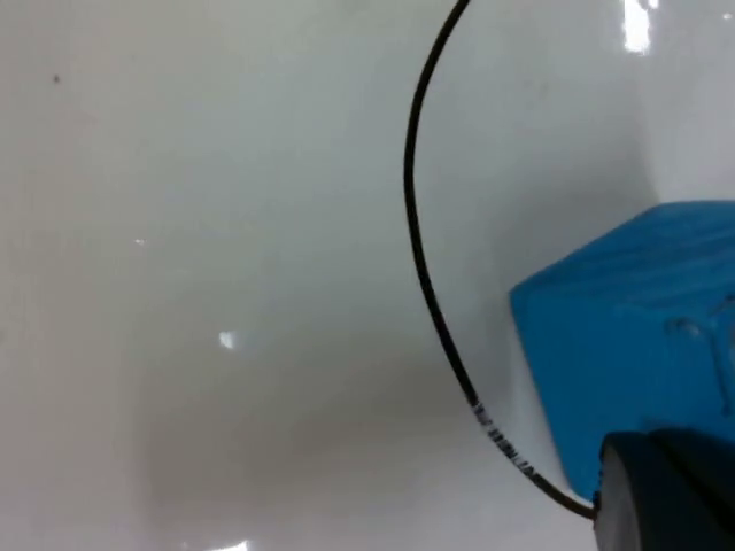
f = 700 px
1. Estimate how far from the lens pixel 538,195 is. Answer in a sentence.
From the lens, pixel 538,195 is about 161 millimeters away.
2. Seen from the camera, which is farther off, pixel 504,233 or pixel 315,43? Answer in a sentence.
Of the two, pixel 504,233 and pixel 315,43, the farther is pixel 504,233.
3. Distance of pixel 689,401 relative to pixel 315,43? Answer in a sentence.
Pixel 315,43 and pixel 689,401 are 92 millimeters apart.
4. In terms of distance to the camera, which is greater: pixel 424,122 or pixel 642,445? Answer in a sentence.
Comparing pixel 424,122 with pixel 642,445, the object at greater depth is pixel 424,122.
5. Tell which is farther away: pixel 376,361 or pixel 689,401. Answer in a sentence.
Measured from the camera, the farther of pixel 376,361 and pixel 689,401 is pixel 376,361.
